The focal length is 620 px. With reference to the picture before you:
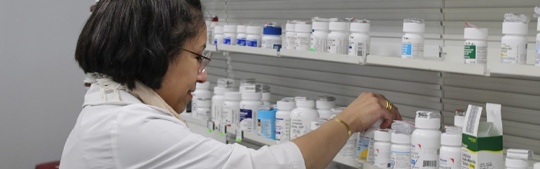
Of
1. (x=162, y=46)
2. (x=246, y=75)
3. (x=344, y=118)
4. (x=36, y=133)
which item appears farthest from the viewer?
(x=36, y=133)

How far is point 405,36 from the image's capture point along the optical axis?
2105 millimetres

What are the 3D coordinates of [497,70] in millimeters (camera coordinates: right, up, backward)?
(630, 39, -1724)

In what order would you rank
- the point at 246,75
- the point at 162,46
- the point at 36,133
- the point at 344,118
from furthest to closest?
the point at 36,133 > the point at 246,75 > the point at 344,118 > the point at 162,46

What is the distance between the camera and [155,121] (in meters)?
1.64

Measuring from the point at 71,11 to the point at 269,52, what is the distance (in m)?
2.63

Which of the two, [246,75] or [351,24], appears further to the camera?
[246,75]

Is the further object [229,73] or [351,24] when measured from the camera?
[229,73]

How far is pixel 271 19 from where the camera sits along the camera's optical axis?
342cm

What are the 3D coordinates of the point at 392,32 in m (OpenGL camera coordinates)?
(0.53, 0.23, -2.70)

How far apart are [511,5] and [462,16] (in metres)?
0.21

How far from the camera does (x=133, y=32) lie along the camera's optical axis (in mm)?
1694

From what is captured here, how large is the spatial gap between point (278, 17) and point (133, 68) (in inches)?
68.3

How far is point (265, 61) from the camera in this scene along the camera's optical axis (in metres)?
3.50

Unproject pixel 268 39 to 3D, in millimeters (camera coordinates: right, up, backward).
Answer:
(-8, 203, -2828)

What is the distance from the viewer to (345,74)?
2.98 metres

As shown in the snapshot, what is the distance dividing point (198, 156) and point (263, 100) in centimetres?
146

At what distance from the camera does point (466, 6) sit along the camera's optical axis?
7.70 feet

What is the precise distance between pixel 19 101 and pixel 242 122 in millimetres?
2523

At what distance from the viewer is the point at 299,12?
3225mm

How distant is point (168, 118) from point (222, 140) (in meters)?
2.19

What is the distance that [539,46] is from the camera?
65.1 inches

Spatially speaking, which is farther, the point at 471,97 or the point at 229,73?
the point at 229,73
